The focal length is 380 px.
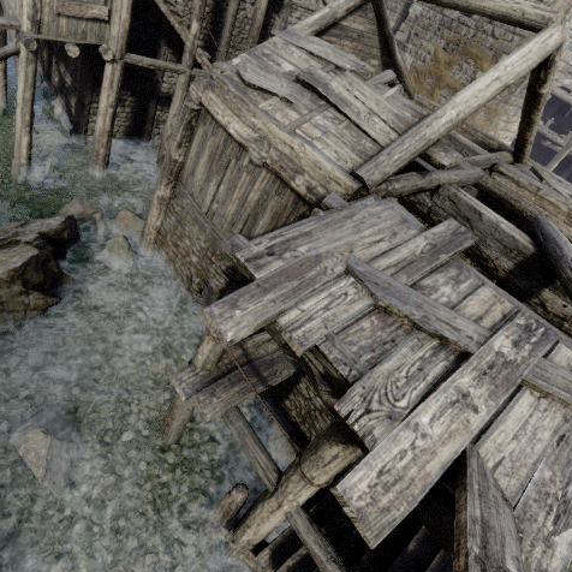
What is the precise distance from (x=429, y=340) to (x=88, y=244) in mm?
9961

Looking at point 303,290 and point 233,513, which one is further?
point 233,513

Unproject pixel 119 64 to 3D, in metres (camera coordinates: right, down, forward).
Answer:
(-5.09, -6.78, 10.88)

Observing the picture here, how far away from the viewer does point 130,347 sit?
30.1ft

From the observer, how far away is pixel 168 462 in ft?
25.6

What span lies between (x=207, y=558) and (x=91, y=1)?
13.4 m

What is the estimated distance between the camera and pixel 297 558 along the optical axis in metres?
6.23

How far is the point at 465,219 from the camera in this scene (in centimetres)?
745

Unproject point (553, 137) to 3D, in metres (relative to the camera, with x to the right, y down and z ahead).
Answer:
(17.17, -9.67, 24.81)

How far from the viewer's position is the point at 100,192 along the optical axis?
41.4ft

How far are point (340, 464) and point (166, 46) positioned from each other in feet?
48.4

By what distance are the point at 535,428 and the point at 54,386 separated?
8.31 meters

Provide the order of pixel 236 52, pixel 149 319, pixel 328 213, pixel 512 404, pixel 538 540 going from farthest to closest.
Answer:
pixel 236 52 > pixel 149 319 > pixel 328 213 > pixel 512 404 > pixel 538 540

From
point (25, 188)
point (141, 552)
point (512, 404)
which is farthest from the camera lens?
point (25, 188)

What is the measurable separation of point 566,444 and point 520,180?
823 centimetres

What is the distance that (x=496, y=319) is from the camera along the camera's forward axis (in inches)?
191

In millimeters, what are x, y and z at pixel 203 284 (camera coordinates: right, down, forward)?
(-2146, -86, 9870)

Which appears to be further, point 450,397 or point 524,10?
point 524,10

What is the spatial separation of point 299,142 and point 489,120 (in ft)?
54.5

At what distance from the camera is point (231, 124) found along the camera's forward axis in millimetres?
7621

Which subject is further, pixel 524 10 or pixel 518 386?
pixel 524 10

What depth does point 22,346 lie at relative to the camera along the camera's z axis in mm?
8336

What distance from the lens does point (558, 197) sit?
9713 millimetres
